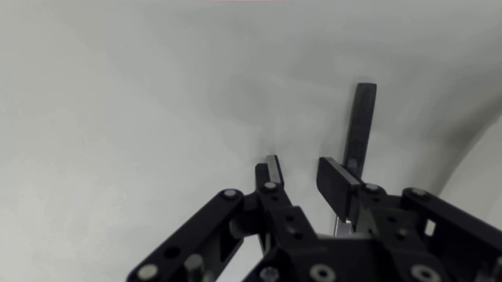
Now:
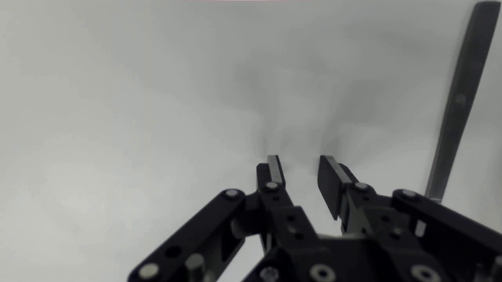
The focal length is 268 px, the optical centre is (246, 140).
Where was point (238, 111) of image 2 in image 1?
[156, 167]
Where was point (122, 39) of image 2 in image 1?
[40, 100]
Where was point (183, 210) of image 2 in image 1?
[109, 260]
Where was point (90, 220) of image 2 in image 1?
[14, 270]
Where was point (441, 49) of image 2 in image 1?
[333, 118]
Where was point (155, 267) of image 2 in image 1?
on the gripper
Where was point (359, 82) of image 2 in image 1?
[264, 144]
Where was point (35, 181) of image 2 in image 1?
out of view
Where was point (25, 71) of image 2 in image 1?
out of view
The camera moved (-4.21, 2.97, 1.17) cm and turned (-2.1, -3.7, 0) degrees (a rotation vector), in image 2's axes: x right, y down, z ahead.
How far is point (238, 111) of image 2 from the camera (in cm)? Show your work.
In image 1: (156, 167)
Lens distortion: small
Without the rotation = (156, 167) rotated by (2.1, 3.7, 0) degrees = (175, 157)
Disparity in x = 175 - 238 = -63 px
Pixels from centre = 175 - 246 = -71 px
Depth = (focal length × move right - pixels from centre × move ahead) / disparity = (268 × (-4.21) - (-71) × 1.17) / (-63) = (-1128.28 - (-83.07)) / (-63) = -1045.21 / (-63) = 16.6 cm
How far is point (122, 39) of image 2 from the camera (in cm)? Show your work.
In image 1: (40, 100)
Lens distortion: small
Without the rotation = (40, 100) rotated by (2.1, 3.7, 0) degrees = (65, 92)
Disparity in x = 65 - 122 = -57 px
Pixels from centre = 65 - 246 = -181 px
Depth = (focal length × move right - pixels from centre × move ahead) / disparity = (268 × (-4.21) - (-181) × 1.17) / (-57) = (-1128.28 - (-211.77)) / (-57) = -916.51 / (-57) = 16.1 cm
